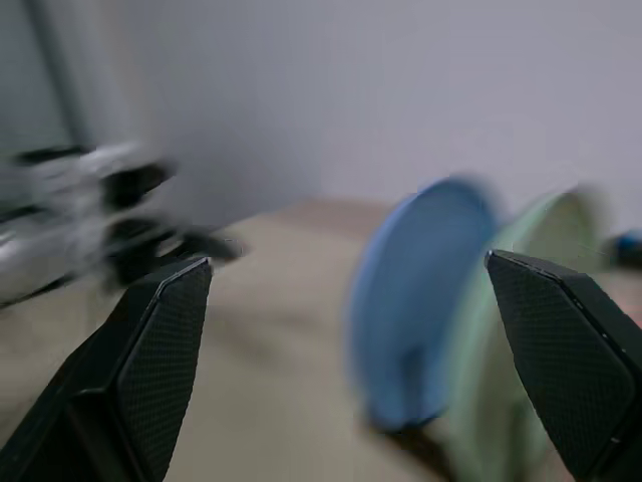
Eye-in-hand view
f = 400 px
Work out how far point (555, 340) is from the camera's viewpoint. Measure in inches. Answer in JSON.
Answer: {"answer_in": 2.9}
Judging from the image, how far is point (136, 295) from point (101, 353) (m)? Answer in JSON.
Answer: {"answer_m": 0.014}
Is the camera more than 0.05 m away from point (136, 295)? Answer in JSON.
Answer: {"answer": true}
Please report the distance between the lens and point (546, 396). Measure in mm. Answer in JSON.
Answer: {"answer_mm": 78}
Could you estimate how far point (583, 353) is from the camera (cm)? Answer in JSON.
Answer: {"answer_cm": 6.7}
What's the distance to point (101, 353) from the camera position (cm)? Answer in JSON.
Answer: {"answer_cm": 6.0}
